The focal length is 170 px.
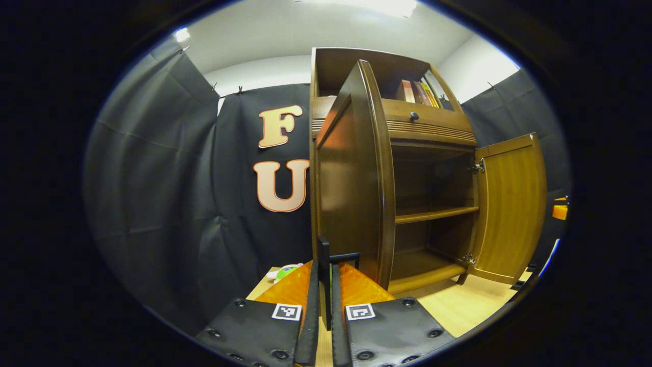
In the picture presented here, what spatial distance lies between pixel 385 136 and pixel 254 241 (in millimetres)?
1005

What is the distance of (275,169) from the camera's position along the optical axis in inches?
33.36

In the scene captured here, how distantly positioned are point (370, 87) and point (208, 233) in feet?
2.950

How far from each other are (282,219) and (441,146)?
83.2 centimetres

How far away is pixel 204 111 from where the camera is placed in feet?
2.153

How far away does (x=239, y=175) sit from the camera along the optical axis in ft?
2.824

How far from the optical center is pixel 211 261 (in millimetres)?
593

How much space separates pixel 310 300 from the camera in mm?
70

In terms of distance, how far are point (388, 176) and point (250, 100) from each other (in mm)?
1158

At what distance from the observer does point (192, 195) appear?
22.84 inches

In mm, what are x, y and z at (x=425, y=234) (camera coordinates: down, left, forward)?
(298, -536, 718)

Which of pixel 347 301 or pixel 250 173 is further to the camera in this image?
pixel 250 173

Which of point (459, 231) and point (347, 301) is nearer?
point (347, 301)

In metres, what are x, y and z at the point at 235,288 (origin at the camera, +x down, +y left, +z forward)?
(0.684, 0.526, 0.659)

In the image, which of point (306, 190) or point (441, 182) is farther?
point (306, 190)

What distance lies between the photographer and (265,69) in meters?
0.968

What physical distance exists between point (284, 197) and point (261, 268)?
59.6cm

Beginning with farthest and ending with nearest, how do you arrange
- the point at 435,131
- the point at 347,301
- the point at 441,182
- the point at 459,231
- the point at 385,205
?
1. the point at 441,182
2. the point at 459,231
3. the point at 435,131
4. the point at 385,205
5. the point at 347,301

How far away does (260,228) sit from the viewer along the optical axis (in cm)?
87.8

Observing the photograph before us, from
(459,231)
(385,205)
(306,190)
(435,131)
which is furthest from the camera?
(306,190)

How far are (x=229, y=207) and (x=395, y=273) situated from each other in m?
0.911

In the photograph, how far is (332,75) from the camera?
2.156 feet

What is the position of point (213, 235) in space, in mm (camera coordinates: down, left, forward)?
(295, 583, 662)
